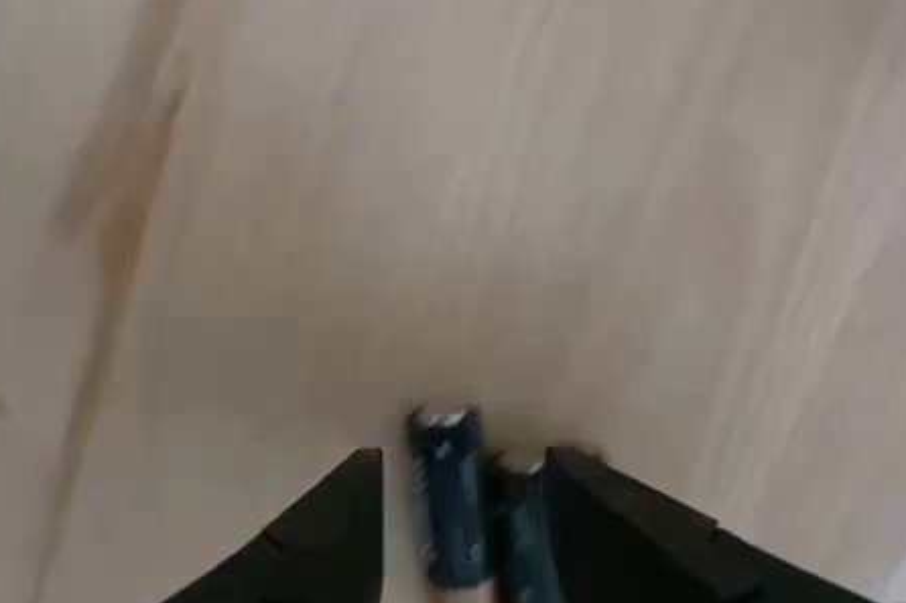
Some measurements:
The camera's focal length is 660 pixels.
forward reach from fingertips to the battery near [443, 431]: 1.0 cm
lateral gap from the fingertips to the battery near [443, 431]: 0.3 cm to the left
